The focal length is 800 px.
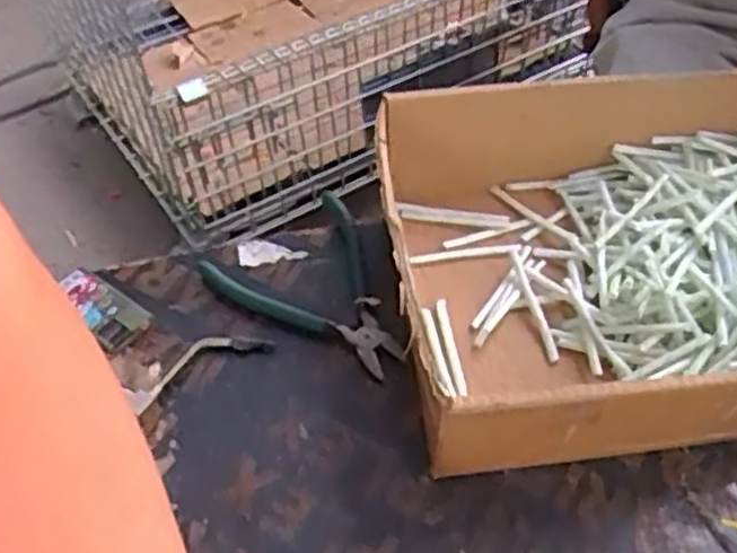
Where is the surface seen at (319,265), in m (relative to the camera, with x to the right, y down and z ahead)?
(-0.033, -0.007, 0.572)

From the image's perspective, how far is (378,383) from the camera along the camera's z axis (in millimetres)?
515

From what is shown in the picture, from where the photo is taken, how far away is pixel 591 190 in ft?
1.919

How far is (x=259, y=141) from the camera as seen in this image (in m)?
1.118

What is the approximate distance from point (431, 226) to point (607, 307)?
148 mm

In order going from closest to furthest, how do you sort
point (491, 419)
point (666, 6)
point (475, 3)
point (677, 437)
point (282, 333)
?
point (491, 419) → point (677, 437) → point (282, 333) → point (666, 6) → point (475, 3)

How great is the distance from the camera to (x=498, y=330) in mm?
532

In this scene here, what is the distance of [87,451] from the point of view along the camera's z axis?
0.888 ft

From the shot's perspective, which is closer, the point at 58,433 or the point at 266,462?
the point at 58,433

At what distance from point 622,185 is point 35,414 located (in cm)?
44.4

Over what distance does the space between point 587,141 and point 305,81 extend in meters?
0.574

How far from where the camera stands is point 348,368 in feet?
1.712

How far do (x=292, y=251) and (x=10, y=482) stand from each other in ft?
1.088

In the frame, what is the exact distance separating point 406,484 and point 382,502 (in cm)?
1.8

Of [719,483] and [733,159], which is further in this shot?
[733,159]

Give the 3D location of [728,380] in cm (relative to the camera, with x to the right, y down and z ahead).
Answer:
(18.7, 5.4, 40.0)

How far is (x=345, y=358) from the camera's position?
524mm

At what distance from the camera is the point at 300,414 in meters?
0.502

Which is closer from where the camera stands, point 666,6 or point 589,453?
point 589,453

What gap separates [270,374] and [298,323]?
38mm

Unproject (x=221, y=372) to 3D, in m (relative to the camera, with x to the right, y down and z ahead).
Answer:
(-0.092, 0.062, 0.524)

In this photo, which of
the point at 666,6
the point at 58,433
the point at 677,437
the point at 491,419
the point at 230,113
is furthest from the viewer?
the point at 230,113

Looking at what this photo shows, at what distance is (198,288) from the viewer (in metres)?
0.571
